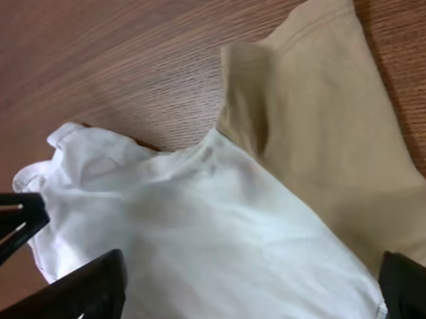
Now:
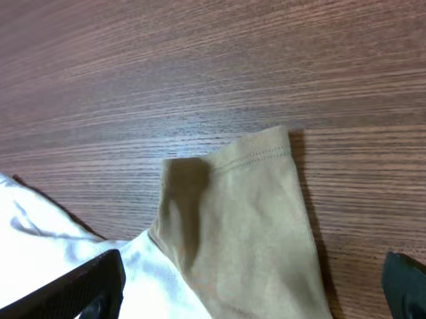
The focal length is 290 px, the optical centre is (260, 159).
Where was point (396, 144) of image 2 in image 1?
out of view
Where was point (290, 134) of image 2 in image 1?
out of view
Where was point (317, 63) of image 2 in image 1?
out of view
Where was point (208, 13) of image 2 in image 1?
out of view
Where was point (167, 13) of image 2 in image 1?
out of view
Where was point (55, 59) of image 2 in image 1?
out of view
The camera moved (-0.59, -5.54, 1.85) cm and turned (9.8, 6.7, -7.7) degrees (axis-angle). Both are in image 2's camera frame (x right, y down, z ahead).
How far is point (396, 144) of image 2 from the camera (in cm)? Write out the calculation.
In image 1: out of view, so can't triangulate
Depth by eye ≈ 12.2 cm
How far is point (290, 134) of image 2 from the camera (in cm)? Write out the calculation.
In image 1: out of view, so can't triangulate
Depth by eye ≈ 14.3 cm
